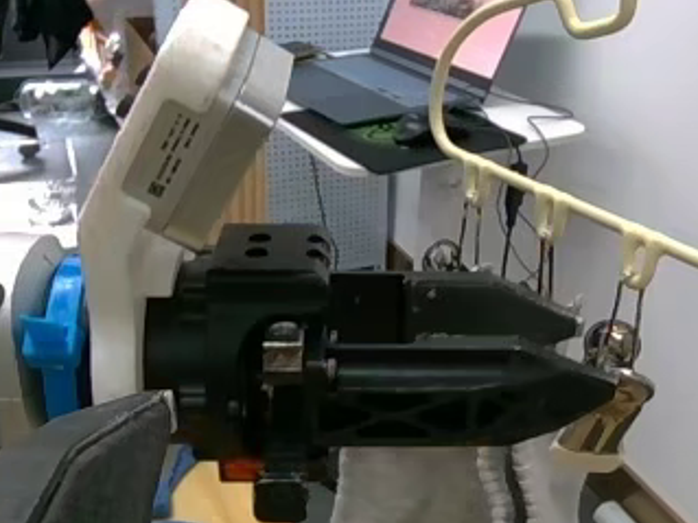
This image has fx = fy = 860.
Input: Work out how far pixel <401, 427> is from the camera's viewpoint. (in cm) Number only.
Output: 20.3
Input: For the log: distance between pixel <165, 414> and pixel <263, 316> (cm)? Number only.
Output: 9.1
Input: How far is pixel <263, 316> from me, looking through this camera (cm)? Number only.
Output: 19.6
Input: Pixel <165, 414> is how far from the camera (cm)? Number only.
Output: 10.6
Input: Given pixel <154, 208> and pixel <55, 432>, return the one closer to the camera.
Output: pixel <55, 432>
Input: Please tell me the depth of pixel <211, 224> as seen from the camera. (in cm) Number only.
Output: 19.3
